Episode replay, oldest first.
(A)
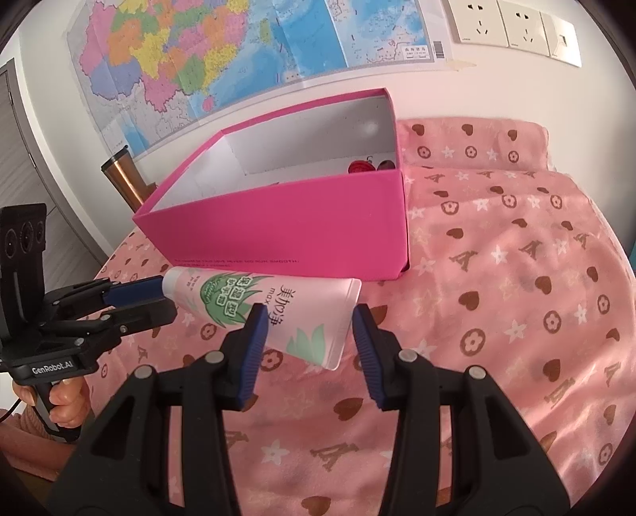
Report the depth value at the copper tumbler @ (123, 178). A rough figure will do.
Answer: 0.43 m
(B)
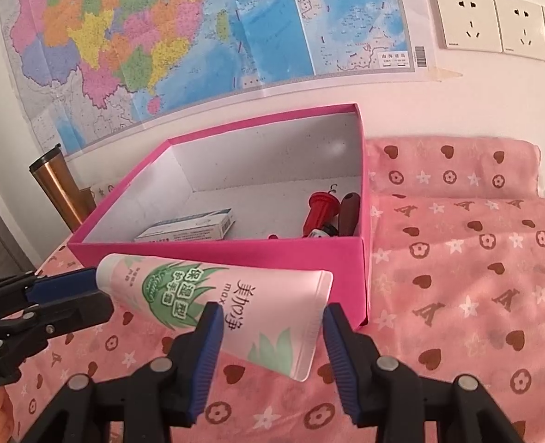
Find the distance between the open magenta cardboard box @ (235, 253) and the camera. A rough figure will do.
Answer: 0.18 m
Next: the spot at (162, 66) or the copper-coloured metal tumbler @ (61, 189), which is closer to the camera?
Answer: The spot at (162, 66)
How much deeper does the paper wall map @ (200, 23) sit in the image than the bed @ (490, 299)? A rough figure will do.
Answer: 0.14 m
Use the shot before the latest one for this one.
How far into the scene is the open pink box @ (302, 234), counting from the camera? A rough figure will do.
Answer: 0.18 m
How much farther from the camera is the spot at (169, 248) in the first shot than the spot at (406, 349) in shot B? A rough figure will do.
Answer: 0.08 m
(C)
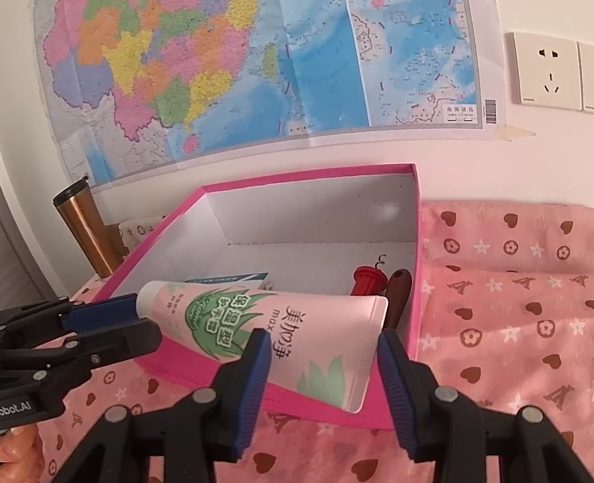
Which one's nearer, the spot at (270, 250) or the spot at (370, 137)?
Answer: The spot at (370, 137)
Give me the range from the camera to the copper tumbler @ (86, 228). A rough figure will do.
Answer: 0.48 m
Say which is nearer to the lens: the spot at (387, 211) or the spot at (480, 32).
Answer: The spot at (480, 32)
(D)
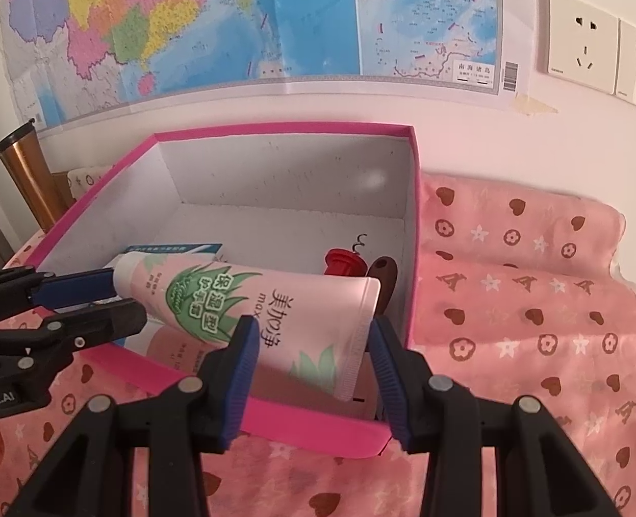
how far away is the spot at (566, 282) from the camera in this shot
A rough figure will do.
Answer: 0.24 m
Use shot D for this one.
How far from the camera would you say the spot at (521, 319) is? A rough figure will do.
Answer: 0.23 m
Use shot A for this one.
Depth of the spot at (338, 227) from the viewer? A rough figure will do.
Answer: 0.17 m
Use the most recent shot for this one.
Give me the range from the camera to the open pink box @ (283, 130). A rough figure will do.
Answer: 0.28 m
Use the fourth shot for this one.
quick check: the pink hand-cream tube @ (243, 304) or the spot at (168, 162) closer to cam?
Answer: The pink hand-cream tube @ (243, 304)
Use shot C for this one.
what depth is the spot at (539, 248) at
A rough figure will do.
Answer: 0.29 m
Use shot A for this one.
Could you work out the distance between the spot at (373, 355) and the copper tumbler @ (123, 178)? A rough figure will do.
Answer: 0.61 m
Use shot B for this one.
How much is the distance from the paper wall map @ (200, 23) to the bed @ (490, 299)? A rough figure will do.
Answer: 0.48 m
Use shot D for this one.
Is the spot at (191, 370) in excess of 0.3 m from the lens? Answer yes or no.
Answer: No
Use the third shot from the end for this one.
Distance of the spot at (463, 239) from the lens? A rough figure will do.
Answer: 0.24 m
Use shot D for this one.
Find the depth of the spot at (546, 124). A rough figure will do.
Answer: 0.22 m
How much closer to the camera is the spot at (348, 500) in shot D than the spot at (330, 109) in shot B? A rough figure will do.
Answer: 0.18 m
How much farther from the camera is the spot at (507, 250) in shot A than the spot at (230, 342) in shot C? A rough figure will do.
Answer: 0.04 m
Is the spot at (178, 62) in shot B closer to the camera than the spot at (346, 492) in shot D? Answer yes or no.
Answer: No
